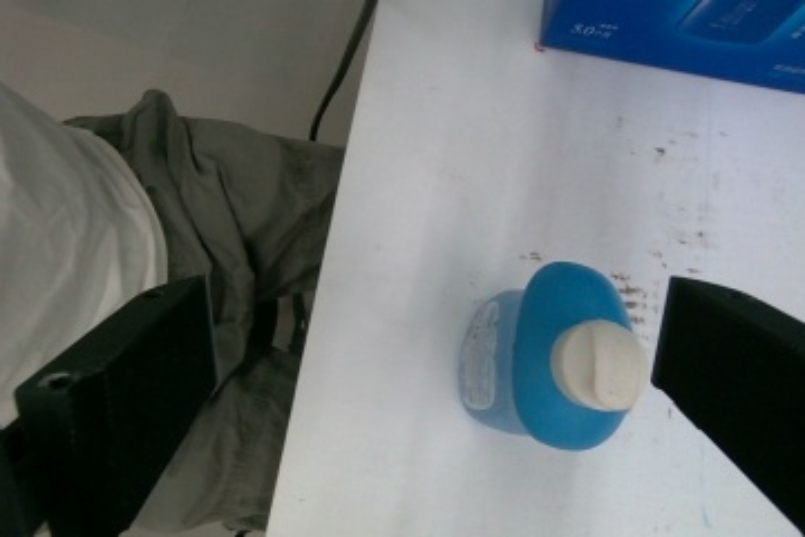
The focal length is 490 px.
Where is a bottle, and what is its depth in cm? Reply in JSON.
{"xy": [555, 365], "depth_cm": 18.5}
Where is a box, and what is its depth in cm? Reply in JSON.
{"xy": [772, 43], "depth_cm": 37.1}
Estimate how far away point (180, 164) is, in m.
0.467
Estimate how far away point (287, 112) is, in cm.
112.6
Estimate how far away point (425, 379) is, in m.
0.361
